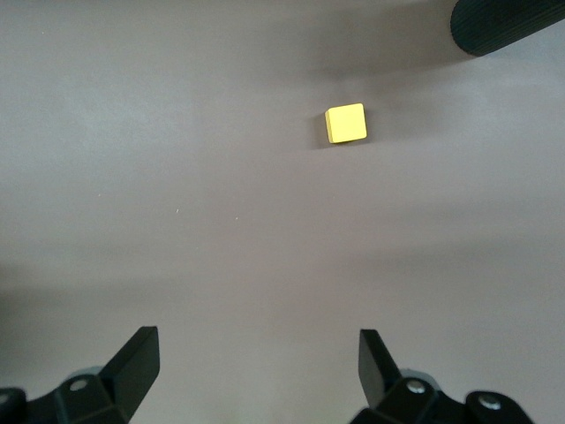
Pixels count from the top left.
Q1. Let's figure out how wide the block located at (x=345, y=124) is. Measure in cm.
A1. Approx. 5.7 cm

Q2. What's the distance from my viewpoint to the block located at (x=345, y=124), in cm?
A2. Approx. 49.3 cm

